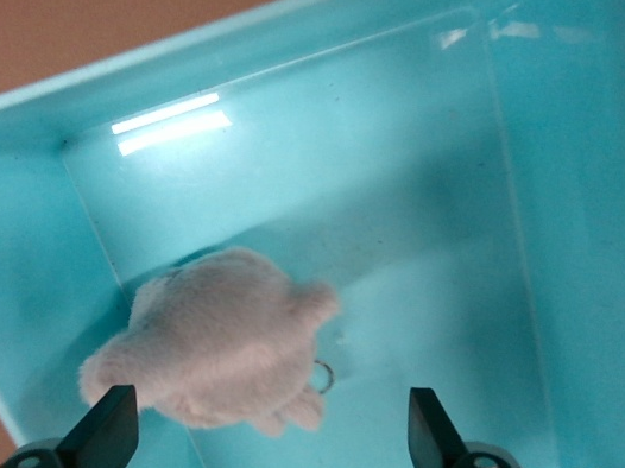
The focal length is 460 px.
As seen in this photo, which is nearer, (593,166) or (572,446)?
(593,166)

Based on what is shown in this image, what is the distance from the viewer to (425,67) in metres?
0.228

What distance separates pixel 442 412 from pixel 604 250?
0.369 feet

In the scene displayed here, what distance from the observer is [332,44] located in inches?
8.53

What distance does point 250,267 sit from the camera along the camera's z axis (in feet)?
0.666

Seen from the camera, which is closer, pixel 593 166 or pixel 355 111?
pixel 593 166

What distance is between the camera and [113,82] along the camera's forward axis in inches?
5.80

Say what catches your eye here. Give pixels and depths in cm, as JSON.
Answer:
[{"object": "pale pinkish plush toy", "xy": [220, 341], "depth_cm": 18.0}]

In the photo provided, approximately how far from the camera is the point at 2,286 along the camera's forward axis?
0.173m

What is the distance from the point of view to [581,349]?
23.2 cm

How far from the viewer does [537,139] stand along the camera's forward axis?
21.5 centimetres

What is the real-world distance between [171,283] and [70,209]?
6.9cm

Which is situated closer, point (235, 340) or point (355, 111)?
point (235, 340)

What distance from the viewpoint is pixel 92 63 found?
0.724 feet

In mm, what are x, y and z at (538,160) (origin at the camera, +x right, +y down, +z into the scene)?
(107, -35, 220)

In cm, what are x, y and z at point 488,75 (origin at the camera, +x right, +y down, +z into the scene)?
(8.7, -7.9, 23.1)

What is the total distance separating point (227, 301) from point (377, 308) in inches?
4.09

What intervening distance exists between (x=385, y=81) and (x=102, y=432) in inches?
7.55
